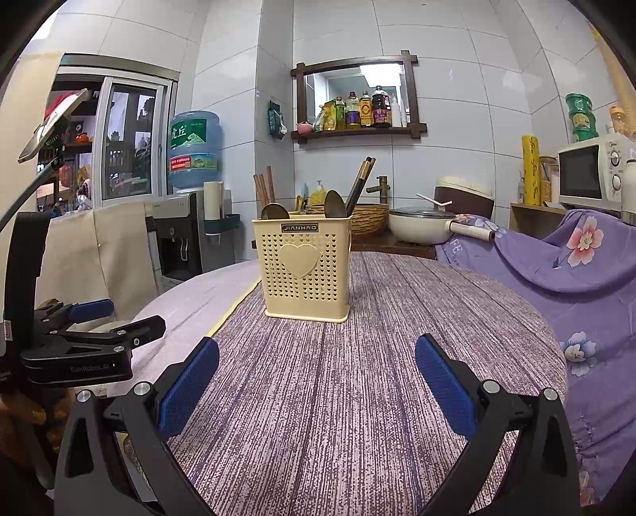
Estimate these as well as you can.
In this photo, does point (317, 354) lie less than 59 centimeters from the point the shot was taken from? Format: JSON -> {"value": true}
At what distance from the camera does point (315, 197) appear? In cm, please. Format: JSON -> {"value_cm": 134.8}
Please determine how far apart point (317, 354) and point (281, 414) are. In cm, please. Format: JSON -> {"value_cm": 10.3}
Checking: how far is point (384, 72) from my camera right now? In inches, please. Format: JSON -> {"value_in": 41.1}
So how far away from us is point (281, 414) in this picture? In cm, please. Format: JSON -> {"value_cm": 19.2}
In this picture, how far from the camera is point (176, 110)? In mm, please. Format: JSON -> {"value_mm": 1022}
